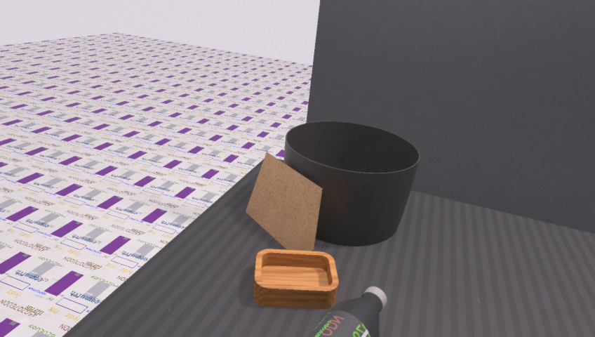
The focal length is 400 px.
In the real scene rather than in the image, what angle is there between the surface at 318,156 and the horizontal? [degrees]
87
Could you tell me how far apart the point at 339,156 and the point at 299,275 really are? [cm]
32.9
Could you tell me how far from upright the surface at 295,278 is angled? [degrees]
90
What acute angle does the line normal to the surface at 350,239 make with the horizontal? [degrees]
6
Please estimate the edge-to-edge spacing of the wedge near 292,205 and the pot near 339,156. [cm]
0.4
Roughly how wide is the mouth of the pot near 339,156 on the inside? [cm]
23.1
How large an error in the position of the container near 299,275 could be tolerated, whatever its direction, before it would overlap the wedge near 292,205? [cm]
2.5
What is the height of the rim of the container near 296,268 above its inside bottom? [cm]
2.3
